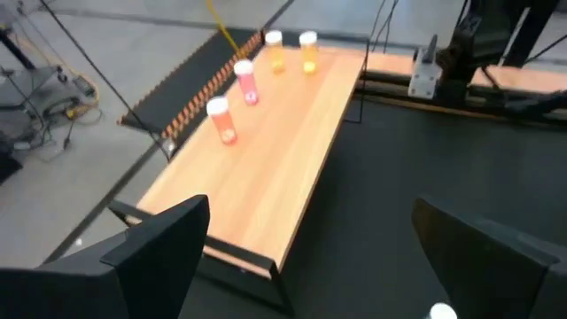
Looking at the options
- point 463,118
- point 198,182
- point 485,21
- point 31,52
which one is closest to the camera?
point 198,182

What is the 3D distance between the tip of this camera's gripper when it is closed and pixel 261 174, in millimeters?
250

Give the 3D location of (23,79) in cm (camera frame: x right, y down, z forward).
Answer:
(-228.2, -72.2, 247.1)

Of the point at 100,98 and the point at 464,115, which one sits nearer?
the point at 464,115

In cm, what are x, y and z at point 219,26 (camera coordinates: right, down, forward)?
(-68.4, -140.1, 294.0)

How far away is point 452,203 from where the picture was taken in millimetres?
459

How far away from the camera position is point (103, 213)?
5.308 ft

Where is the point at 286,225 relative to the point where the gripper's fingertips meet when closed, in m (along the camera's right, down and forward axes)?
(-0.009, 0.049, 0.198)

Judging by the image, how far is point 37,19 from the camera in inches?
139.48

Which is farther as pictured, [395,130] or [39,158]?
[39,158]

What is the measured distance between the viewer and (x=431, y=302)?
37.4 cm

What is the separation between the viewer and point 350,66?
48.4cm

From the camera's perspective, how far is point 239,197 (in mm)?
338

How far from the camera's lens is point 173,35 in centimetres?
294.9

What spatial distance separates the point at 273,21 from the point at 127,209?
2941 mm

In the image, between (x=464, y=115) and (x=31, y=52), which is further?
(x=31, y=52)

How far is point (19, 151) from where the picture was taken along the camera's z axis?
6.764 feet

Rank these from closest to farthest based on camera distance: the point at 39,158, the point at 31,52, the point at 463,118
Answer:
the point at 463,118
the point at 39,158
the point at 31,52

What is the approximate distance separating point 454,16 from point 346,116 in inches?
102.75

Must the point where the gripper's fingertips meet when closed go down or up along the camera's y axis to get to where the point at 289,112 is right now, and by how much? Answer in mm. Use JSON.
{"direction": "up", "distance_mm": 93}

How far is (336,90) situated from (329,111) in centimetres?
4.9

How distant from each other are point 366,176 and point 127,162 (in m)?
1.775

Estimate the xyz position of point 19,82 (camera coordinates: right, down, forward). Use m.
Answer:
(-2.294, -0.683, 2.443)

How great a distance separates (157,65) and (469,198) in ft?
9.020

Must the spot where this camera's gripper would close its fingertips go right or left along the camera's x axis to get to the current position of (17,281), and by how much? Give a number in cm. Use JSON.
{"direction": "left", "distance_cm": 4.7}

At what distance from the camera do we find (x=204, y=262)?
1.479ft

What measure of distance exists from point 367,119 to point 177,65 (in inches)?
93.56
